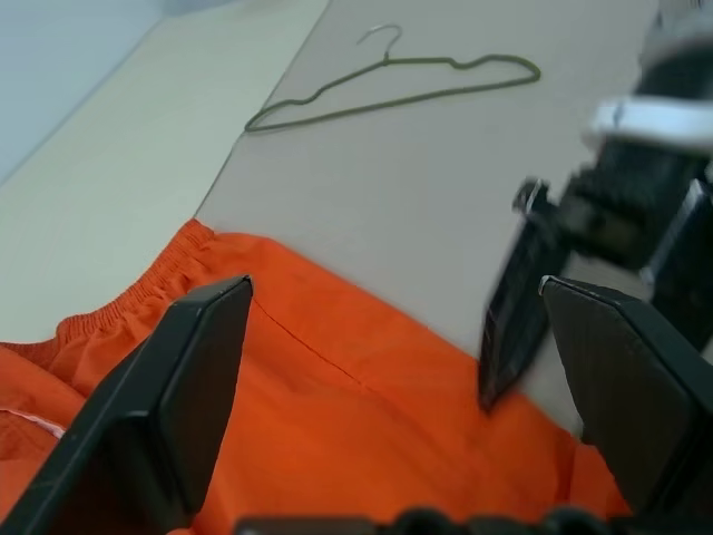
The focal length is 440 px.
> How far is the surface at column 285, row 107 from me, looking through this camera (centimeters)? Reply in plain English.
48.6 cm from the camera.
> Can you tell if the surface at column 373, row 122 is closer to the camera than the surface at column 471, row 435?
No.
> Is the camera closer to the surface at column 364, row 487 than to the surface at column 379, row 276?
Yes.
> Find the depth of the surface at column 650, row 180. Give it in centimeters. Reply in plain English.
The surface at column 650, row 180 sits about 13.6 cm away.
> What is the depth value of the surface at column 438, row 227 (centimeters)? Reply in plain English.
Estimated at 29.8 cm.
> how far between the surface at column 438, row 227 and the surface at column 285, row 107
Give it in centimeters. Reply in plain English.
Straight line: 27.4 cm.
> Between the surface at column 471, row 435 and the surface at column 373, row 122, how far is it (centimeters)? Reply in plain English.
approx 29.6 cm
